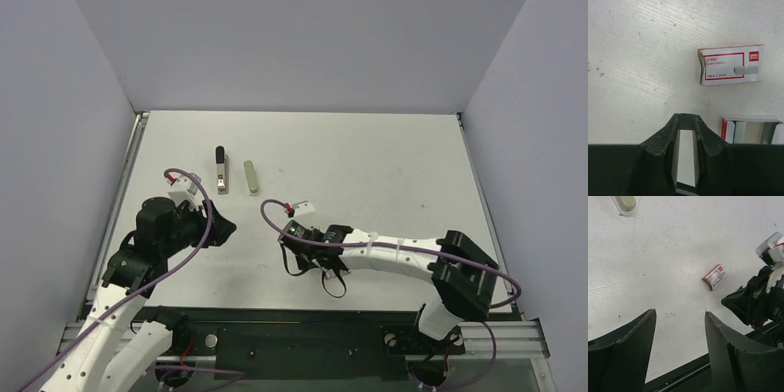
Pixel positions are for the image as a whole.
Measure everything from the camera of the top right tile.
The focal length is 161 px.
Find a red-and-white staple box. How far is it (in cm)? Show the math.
Pixel: (731, 70)
Opposite edges: (701, 67), (761, 63)
Size in the image = sqrt((761 - 701)**2 + (67 - 63)**2) = 60 px
True size ~ 6.4 cm
Depth = focal length * true size / size in the image = 161 * 6.4 / 60 = 17.2 cm
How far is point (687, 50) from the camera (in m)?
0.18
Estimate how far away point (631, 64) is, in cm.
18.3
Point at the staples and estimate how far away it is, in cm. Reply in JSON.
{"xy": [687, 121], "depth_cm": 14.6}
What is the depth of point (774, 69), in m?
0.18
